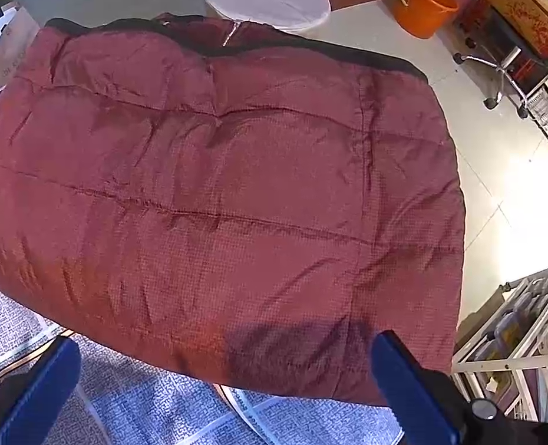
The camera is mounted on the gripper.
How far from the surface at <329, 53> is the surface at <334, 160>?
About 12cm.
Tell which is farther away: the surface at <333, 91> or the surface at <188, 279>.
It's the surface at <333, 91>.
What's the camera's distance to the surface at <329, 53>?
31cm from the camera.
